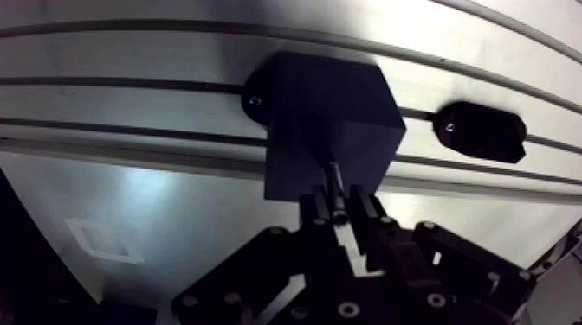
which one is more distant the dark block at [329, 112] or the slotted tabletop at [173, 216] slotted tabletop
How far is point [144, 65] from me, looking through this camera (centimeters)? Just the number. 22.6
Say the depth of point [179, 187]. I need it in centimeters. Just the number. 30.5
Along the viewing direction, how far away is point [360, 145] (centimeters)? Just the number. 18.7
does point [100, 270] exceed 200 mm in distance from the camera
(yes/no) yes
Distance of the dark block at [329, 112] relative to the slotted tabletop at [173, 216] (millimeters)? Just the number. 228
